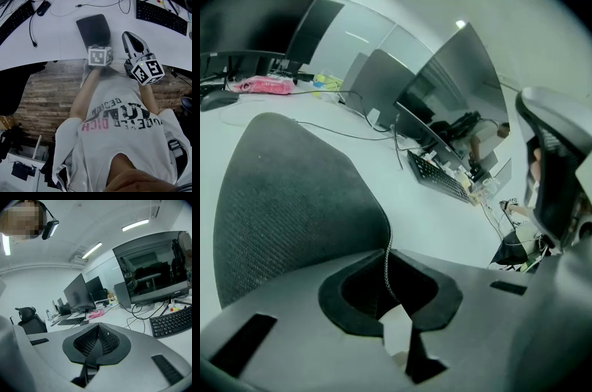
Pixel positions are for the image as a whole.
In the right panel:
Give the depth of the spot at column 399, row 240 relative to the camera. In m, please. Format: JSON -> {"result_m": 0.145}
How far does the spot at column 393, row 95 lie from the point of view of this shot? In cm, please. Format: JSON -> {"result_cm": 34.3}
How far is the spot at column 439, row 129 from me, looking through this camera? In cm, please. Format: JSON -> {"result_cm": 37.2}
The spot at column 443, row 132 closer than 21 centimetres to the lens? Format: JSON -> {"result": false}
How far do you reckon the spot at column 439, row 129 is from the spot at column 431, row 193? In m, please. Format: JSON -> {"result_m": 0.250}
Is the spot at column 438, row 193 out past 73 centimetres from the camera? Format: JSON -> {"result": false}
